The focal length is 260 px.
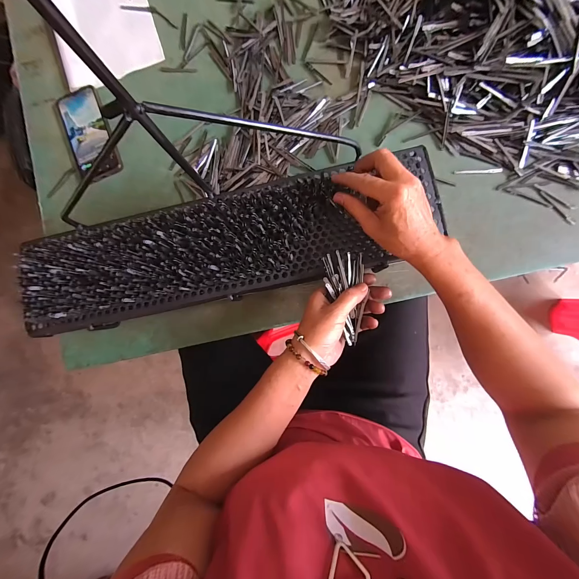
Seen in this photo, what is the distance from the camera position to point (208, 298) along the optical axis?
14.32 inches

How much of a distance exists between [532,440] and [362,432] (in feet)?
0.599

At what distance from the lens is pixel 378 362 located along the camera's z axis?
44.8cm

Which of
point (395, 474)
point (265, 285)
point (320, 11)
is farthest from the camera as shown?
point (320, 11)

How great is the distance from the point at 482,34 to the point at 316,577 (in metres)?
0.629

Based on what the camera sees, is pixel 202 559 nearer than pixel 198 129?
Yes

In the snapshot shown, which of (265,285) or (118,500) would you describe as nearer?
(265,285)

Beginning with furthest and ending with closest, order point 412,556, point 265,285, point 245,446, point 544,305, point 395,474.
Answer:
point 544,305, point 265,285, point 245,446, point 395,474, point 412,556

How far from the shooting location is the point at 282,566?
184 millimetres

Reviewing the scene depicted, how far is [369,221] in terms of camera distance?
292 millimetres

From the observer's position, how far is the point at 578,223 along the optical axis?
38.9cm

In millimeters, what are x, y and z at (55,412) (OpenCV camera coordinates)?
(-993, 523, 1110)

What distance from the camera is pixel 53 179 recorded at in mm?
477

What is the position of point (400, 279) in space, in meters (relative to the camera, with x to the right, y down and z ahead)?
(0.172, -0.016, 0.407)

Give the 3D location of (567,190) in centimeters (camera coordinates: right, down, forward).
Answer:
(41.3, -14.7, 39.0)

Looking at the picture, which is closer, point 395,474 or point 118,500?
point 395,474

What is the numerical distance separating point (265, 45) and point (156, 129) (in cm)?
34.1

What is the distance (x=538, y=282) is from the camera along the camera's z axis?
3.155 ft

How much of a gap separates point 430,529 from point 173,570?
193 mm

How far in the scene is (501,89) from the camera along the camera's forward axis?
1.253 feet

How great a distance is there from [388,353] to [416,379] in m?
0.064

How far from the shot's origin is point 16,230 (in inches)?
47.79

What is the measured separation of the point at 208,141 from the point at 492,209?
18.18 inches
